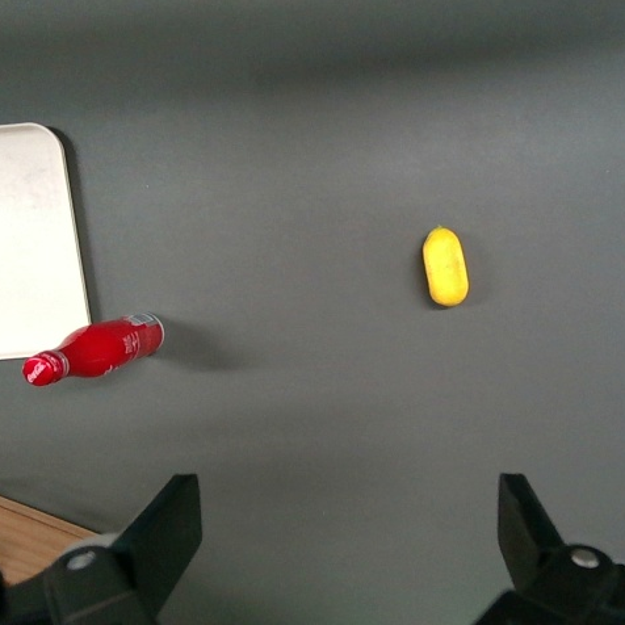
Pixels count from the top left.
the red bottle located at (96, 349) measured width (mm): 48
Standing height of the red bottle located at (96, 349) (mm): 180
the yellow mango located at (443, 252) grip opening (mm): 41
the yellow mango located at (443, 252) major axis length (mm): 88
